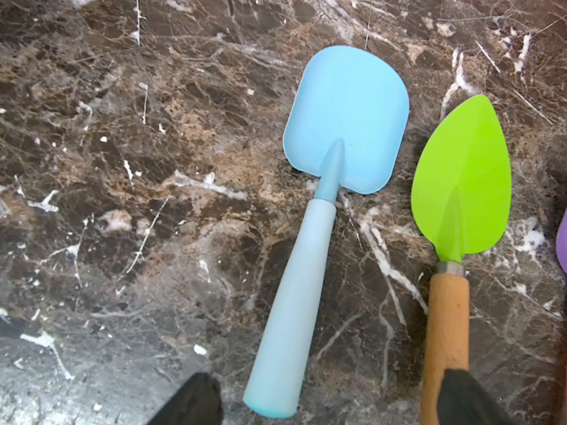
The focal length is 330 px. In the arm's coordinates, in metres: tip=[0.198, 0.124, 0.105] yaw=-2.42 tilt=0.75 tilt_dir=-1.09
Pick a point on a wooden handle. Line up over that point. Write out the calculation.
Wooden handle: pixel (449, 304)
Spot straight below the gripper: (299, 349)
Gap right in the picture ≈ 0.086 m
Gap up in the picture ≈ 0.020 m
Picture right, in the arm's axes = (cos(yaw), sin(yaw)) = (cos(-2.42), sin(-2.42)) = (-0.751, -0.661)
Picture up, in the arm's axes = (-sin(yaw), cos(yaw)) = (0.661, -0.751)
Move = gap right · picture right + gap up · picture up = 0.086 · (-0.751, -0.661) + 0.020 · (0.661, -0.751) = (-0.051, -0.072) m
New position = tip + move = (0.198, 0.124) + (-0.051, -0.072) = (0.147, 0.052) m
Length of the move = √((-0.051)² + (-0.072)²) = 0.088 m
Already lined up (within 0.02 m)? 0.088 ≥ 0.02, so no
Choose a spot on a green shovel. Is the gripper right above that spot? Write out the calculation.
Green shovel: pixel (462, 175)
Spot straight below the gripper: (299, 349)
Gap right in the picture ≈ 0.111 m
Gap up in the picture ≈ 0.098 m
Picture right, in the arm's axes = (cos(yaw), sin(yaw)) = (cos(-2.42), sin(-2.42)) = (-0.751, -0.661)
Picture up, in the arm's axes = (-sin(yaw), cos(yaw)) = (0.661, -0.751)
Move = gap right · picture right + gap up · picture up = 0.111 · (-0.751, -0.661) + 0.098 · (0.661, -0.751) = (-0.019, -0.147) m
New position = tip + move = (0.198, 0.124) + (-0.019, -0.147) = (0.179, -0.023) m
Length of the move = √((-0.019)² + (-0.147)²) = 0.148 m
Lined up (within 0.02 m)? 0.148 ≥ 0.02, so no
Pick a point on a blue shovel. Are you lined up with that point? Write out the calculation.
Blue shovel: pixel (346, 123)
Spot straight below the gripper: (299, 349)
Gap right in the picture ≈ 0.027 m
Gap up in the picture ≈ 0.121 m
Picture right, in the arm's axes = (cos(yaw), sin(yaw)) = (cos(-2.42), sin(-2.42)) = (-0.751, -0.661)
Picture up, in the arm's axes = (-sin(yaw), cos(yaw)) = (0.661, -0.751)
Move = gap right · picture right + gap up · picture up = 0.027 · (-0.751, -0.661) + 0.121 · (0.661, -0.751) = (0.060, -0.109) m
New position = tip + move = (0.198, 0.124) + (0.060, -0.109) = (0.258, 0.015) m
Length of the move = √(0.060² + (-0.109)²) = 0.124 m
Lined up (within 0.02 m)? 0.124 ≥ 0.02, so no
